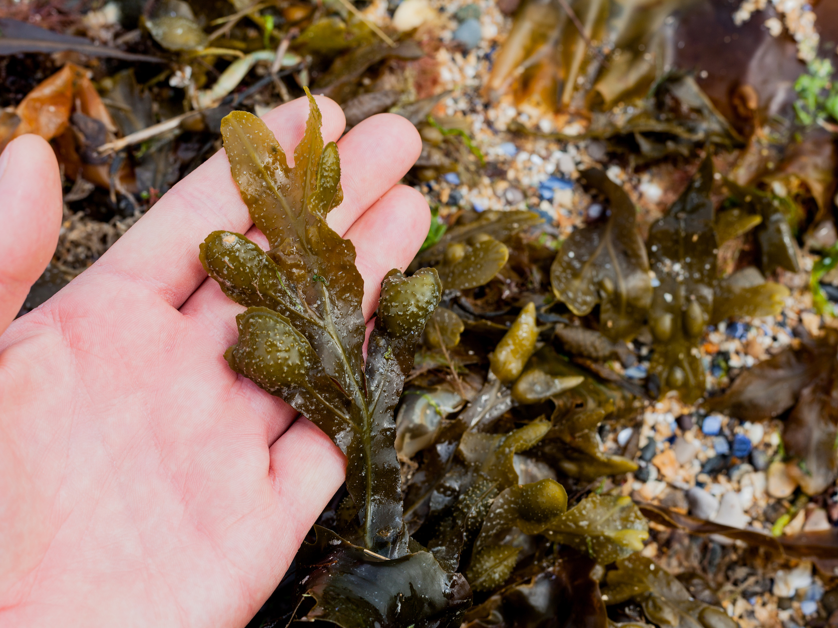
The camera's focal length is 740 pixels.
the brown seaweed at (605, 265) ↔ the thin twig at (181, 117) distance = 140mm
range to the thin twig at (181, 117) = 230mm
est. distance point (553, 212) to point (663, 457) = 91mm
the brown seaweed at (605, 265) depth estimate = 234mm
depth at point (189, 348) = 173mm
